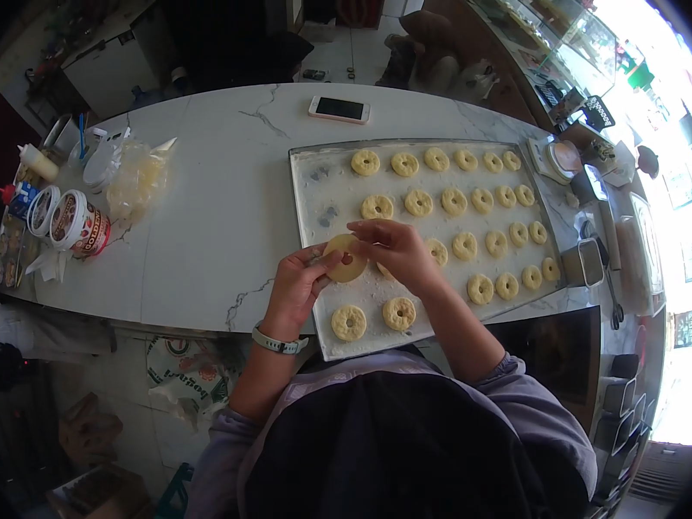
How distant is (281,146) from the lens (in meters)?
0.515

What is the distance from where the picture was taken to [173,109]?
53.1cm

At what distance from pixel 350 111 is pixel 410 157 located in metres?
0.178

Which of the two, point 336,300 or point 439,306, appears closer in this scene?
point 439,306

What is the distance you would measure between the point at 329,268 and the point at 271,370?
15.3 cm

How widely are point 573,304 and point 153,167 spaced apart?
103.4 centimetres

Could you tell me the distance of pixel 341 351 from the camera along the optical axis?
1.447 feet

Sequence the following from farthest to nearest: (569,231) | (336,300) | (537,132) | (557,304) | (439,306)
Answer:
(537,132), (569,231), (557,304), (336,300), (439,306)

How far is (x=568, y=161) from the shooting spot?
593mm

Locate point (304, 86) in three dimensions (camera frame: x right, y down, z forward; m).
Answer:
(-0.102, -0.435, 0.566)

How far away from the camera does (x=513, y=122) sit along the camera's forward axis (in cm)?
64.2

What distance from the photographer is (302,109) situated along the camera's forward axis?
547mm

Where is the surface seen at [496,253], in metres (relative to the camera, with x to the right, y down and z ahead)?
(0.322, -0.013, 0.509)

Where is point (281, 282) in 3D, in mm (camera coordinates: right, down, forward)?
(-82, 30, 336)

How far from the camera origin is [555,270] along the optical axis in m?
0.517

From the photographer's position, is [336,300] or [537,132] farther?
[537,132]

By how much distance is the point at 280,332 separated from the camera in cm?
32.0

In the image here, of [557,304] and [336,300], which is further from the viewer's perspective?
[557,304]

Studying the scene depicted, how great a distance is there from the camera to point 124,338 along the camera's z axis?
1093 millimetres

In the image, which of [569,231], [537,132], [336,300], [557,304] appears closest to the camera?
[336,300]

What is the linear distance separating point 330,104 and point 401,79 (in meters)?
1.318

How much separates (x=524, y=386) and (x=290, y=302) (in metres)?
0.310

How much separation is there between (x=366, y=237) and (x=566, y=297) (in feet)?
1.940
